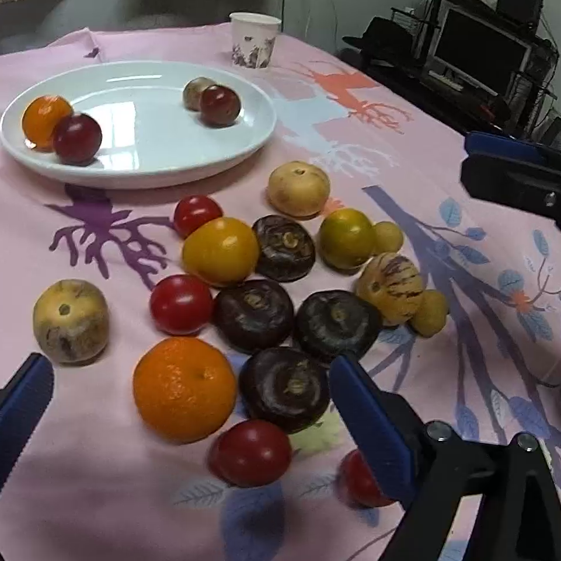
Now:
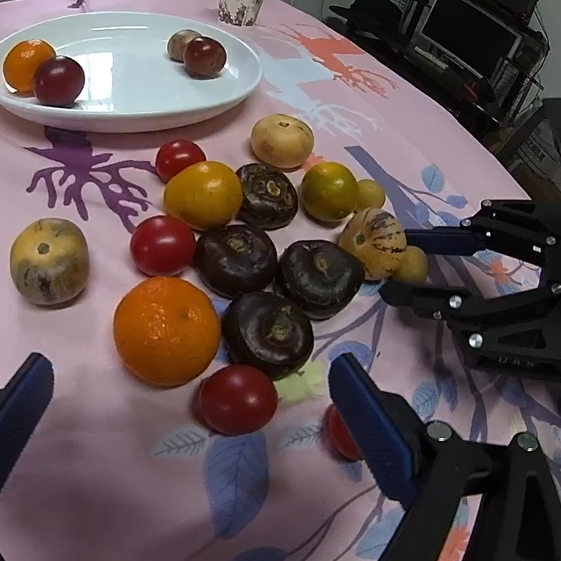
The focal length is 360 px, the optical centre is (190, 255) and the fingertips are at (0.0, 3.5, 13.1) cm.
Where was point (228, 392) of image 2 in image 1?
[244, 446]
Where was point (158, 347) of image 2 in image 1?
[175, 406]
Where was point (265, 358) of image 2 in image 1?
[281, 412]
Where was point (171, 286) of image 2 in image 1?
[188, 347]
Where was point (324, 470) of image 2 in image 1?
[340, 518]
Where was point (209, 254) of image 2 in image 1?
[227, 312]
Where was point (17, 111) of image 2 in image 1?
[37, 169]
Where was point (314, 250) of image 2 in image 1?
[332, 301]
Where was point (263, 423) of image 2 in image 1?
[278, 475]
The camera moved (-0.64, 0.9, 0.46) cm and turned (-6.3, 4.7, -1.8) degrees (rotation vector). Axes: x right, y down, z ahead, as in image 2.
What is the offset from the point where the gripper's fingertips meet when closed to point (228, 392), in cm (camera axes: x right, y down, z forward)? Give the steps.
Match in image 1: (244, 446)
Lens distortion: too large to triangulate
Estimated depth ~ 12.8 cm
Right of the camera ~ 1.5 cm
Down from the camera ~ 5.2 cm
From the fingertips = (right, down, depth) - fingertips = (1.5, 5.2, 12.8) - (0.0, 3.5, 13.1) = (1.5, 1.7, -0.3) cm
Between the fingers? maybe
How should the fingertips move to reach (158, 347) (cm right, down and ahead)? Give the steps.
Match in image 1: (175, 406)
Lens distortion: small
With the camera's turn undone = (175, 406) rotated by (6.3, -4.7, 1.8) degrees = (142, 361)
Parallax in x = 142 - 158 = -16 px
Pixels from centre = 142 - 190 = -48 px
Depth = (focal length * move right - pixels from centre * move ahead) / parallax = (360 * (-0.64) - (-48) * 0.46) / (-16) = (-230.4 - (-22.08)) / (-16) = -208.32 / (-16) = 13.0 cm
Right of the camera = (x - centre x) * depth / focal length = (158 - 190) * 13.0 / 360 = -1.2 cm
Down from the camera = (y - centre y) * depth / focal length = (347 - 255) * 13.0 / 360 = 3.3 cm
From the fingertips = (right, down, depth) - fingertips = (-1.2, 3.3, 13.0) - (0.0, 3.5, 13.1) = (-1.2, -0.2, -0.1) cm
Between the fingers? yes
